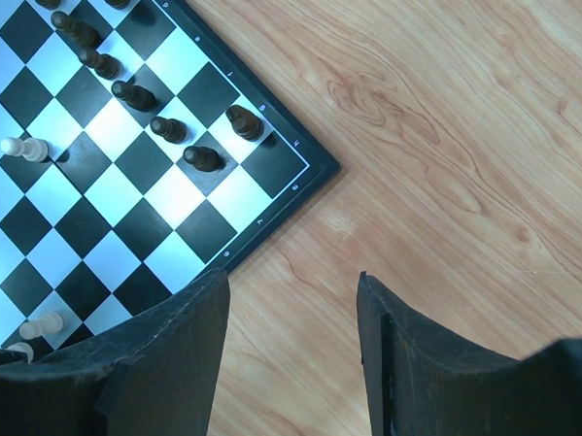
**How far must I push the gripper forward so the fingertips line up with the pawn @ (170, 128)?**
0.13 m

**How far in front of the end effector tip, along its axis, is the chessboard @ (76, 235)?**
0.10 m

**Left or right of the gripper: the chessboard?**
left

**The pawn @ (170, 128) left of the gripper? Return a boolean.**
true

